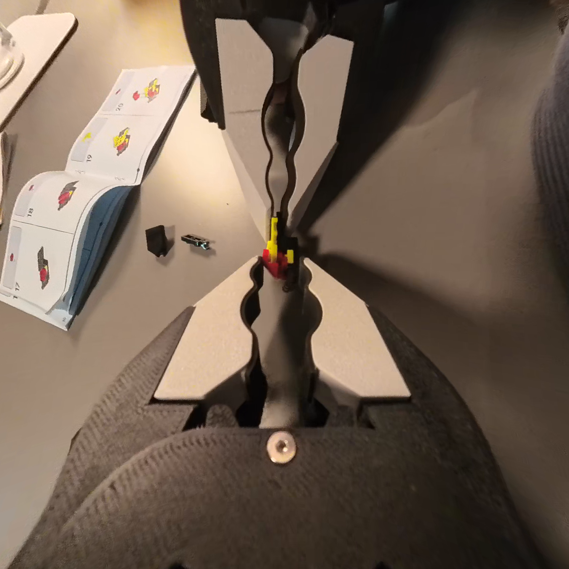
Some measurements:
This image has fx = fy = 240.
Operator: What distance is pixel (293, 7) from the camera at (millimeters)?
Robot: 109
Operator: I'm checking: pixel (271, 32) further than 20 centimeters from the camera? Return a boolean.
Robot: false
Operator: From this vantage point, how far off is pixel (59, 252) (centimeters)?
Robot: 18.5
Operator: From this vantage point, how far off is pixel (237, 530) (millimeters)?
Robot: 40
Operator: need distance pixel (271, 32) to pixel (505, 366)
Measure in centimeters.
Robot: 20.5
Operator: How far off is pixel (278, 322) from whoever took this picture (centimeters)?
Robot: 14.9
